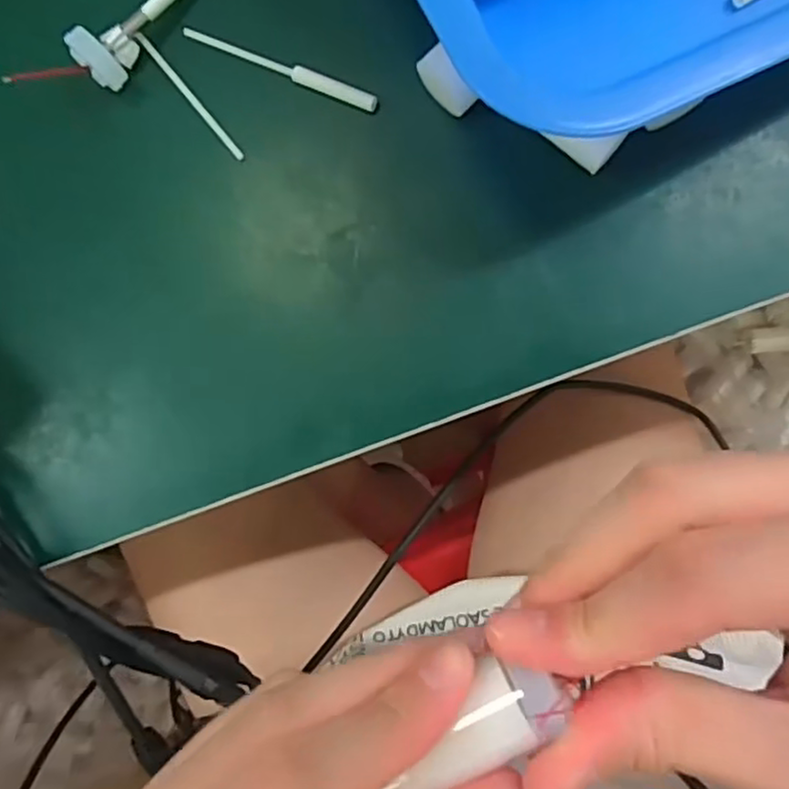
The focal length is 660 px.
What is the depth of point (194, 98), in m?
0.228
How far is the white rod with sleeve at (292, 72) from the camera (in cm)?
22.4
